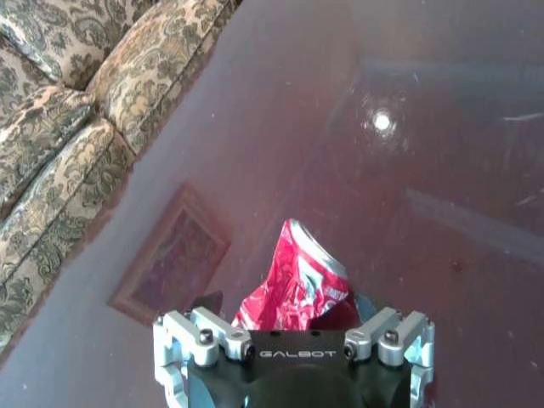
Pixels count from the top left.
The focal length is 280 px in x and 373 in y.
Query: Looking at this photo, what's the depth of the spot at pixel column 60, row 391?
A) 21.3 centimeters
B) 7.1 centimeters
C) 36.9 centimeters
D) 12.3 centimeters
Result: C
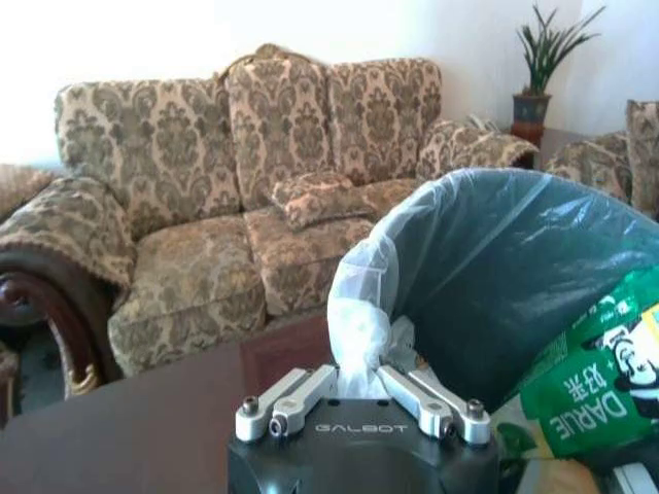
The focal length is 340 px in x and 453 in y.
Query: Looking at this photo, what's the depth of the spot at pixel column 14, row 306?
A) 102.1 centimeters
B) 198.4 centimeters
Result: A
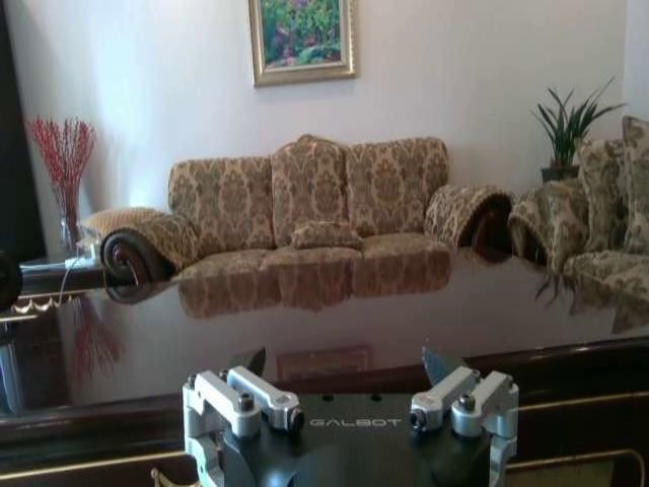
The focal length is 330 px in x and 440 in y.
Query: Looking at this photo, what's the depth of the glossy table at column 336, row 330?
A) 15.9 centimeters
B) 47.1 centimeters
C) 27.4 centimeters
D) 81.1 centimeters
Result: D
